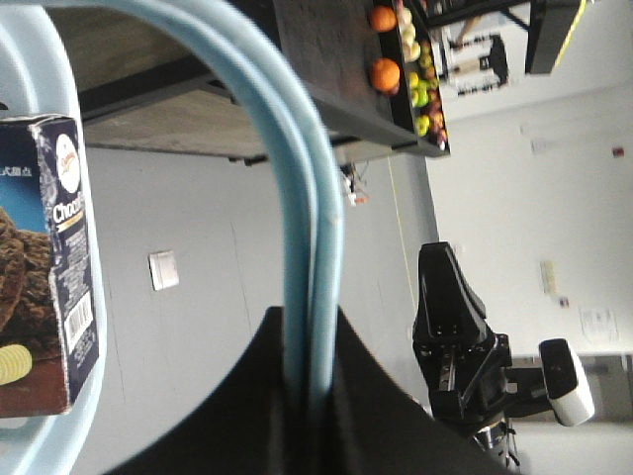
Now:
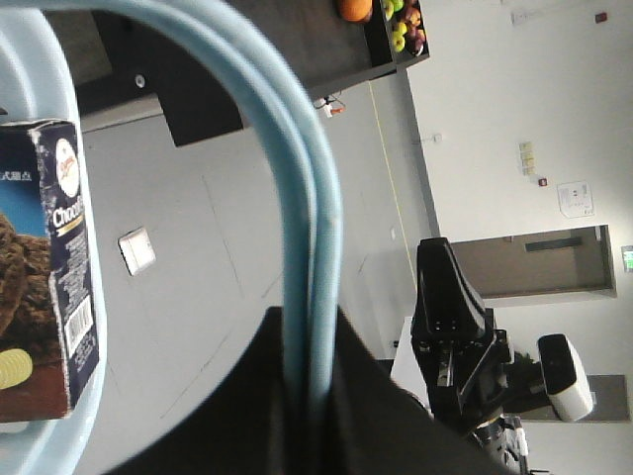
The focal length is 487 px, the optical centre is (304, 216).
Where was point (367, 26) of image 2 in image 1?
[393, 99]
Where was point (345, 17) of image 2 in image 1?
[375, 85]
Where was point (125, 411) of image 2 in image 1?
[127, 416]
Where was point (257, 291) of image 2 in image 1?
hidden
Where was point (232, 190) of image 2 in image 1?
[257, 243]
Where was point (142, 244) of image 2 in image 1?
[169, 266]
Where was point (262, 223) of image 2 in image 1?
[280, 281]
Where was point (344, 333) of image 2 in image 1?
on the gripper
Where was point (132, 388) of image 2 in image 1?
[137, 396]
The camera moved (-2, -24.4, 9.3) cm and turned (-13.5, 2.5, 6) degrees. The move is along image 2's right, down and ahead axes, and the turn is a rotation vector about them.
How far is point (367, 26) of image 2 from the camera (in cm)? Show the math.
Match in image 1: (393, 99)
Lens distortion: small
With the camera's turn undone = (393, 99) rotated by (13.5, -2.5, -6) degrees = (358, -39)
Parallax in y = -39 - 26 = -65 px
Pixels from centre = -39 - 216 = -255 px
Depth = (focal length × move down - pixels from centre × move ahead) / parallax = (487 × (-24.4) - (-255) × 9.3) / (-65) = (-11882.8 - (-2371.5)) / (-65) = -9511.3 / (-65) = 146.3 cm
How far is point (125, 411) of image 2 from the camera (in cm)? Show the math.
Match in image 1: (127, 416)
Lens distortion: small
With the camera's turn undone = (127, 416) rotated by (13.5, -2.5, -6) degrees = (131, 311)
Parallax in y = 311 - 411 = -100 px
Pixels from centre = 311 - 216 = 95 px
Depth = (focal length × move down - pixels from centre × move ahead) / parallax = (487 × (-24.4) - 95 × 9.3) / (-100) = (-11882.8 - 883.5) / (-100) = -12766.3 / (-100) = 127.7 cm
